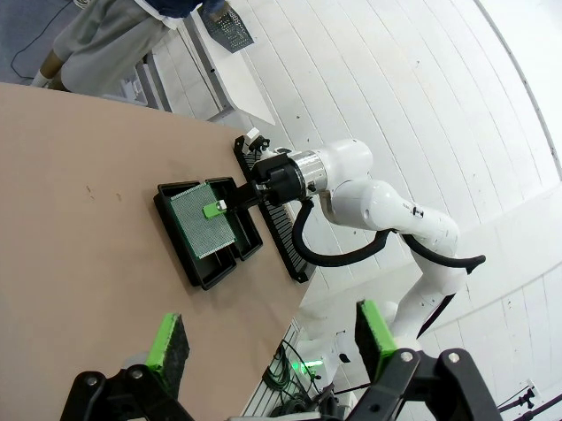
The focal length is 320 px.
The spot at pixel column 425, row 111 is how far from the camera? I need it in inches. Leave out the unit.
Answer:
73.3
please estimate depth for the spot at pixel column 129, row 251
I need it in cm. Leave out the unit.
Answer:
41.9
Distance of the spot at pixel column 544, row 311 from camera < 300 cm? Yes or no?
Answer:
Yes.
